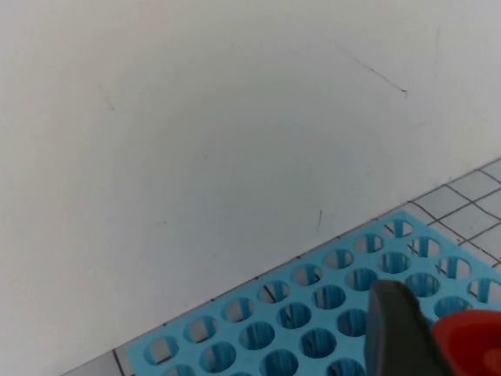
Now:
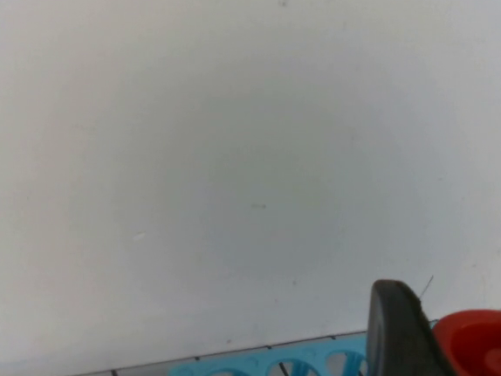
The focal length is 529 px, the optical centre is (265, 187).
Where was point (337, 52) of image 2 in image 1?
[164, 115]
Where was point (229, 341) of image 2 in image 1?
[186, 305]
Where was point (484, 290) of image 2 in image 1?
[369, 203]
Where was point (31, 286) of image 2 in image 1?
[38, 321]
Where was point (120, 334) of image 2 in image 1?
[110, 326]
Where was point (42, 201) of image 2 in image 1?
[19, 275]
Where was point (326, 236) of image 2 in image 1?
[222, 220]
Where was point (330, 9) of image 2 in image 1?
[144, 94]
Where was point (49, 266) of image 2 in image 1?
[43, 307]
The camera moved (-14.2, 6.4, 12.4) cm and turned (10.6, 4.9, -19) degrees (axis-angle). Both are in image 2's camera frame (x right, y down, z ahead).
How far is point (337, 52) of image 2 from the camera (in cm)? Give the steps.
Same point in image 1: (164, 115)
Lens distortion: small
Corrected for the turn = (164, 115) rotated by (-10.6, -4.9, 19) degrees = (132, 175)
Parallax in x = 132 - 337 = -205 px
Pixels from centre = 132 - 265 = -133 px
Depth = (focal length * move right - pixels from centre * move ahead) / parallax = (529 * (-14.2) - (-133) * 12.4) / (-205) = (-7511.8 - (-1649.2)) / (-205) = -5862.6 / (-205) = 28.6 cm
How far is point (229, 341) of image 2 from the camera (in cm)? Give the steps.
Same point in image 1: (186, 305)
Lens distortion: small
Corrected for the turn = (186, 305) rotated by (-10.6, -4.9, 19) degrees = (80, 372)
Parallax in x = 80 - 229 = -149 px
Pixels from centre = 80 - 265 = -185 px
Depth = (focal length * move right - pixels from centre * move ahead) / parallax = (529 * (-14.2) - (-185) * 12.4) / (-149) = (-7511.8 - (-2294)) / (-149) = -5217.8 / (-149) = 35.0 cm
